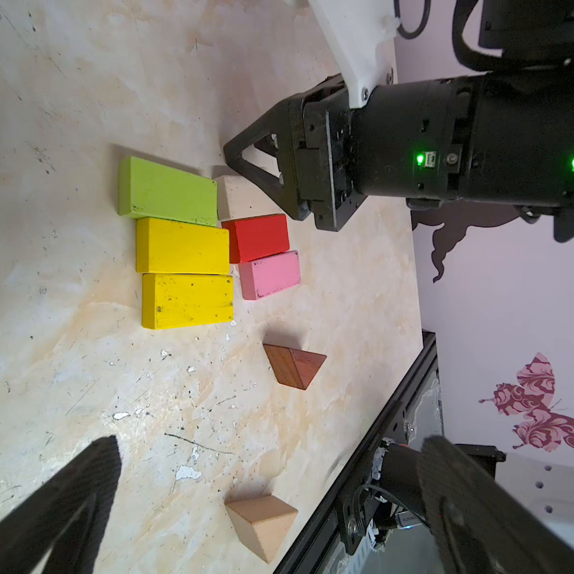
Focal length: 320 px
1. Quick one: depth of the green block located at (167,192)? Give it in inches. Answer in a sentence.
The green block located at (167,192) has a depth from the camera of 7.4 in.
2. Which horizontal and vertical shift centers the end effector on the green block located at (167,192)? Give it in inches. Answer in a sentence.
In the wrist camera view, aligning the jaws with the green block located at (167,192) takes a move of 2.3 in left and 1.7 in up.
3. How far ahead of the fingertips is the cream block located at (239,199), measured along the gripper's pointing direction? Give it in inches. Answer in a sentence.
Moving straight along its axis, the tool tip reaches the level of the cream block located at (239,199) after 7.1 in.
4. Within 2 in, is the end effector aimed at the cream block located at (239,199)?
Yes.
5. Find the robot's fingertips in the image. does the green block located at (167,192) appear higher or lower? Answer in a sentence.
In the image, the green block located at (167,192) appears higher than the robot's fingertips.
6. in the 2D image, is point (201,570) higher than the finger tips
No.
